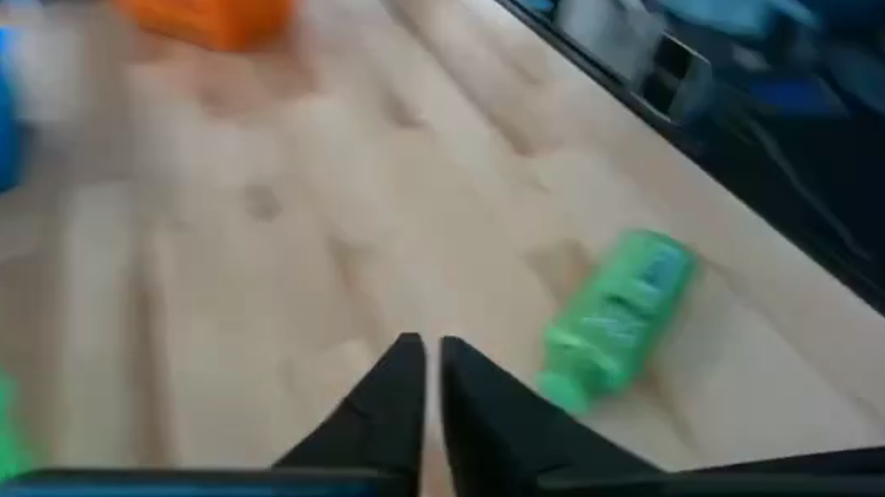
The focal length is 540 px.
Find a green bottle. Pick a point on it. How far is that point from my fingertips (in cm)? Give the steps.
Where the fingertips would meet: at (431, 370), depth: about 11.0 cm
Green bottle: at (601, 338), depth: about 21.9 cm
Forward = object depth - fingertip depth = 21.9 - 11.0 = 10.9 cm
Right of the fingertips: about 7.9 cm
Down from the fingertips: about 0.6 cm
Distance = sqrt(forward^2 + right^2 + down^2) = sqrt(10.9^2 + 7.9^2 + 0.6^2) = 13.5 cm
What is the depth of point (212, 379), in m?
0.24
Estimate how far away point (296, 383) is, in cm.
23.6
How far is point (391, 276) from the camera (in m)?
0.28
